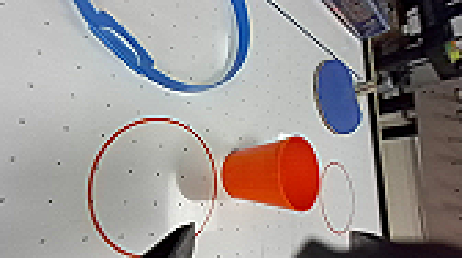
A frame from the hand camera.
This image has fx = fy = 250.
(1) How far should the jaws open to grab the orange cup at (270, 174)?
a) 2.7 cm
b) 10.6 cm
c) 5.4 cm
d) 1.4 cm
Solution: c) 5.4 cm
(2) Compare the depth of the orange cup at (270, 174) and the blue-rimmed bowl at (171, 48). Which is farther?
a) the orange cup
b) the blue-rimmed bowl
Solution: b) the blue-rimmed bowl
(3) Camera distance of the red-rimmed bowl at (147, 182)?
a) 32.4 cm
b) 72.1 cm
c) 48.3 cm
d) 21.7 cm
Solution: d) 21.7 cm
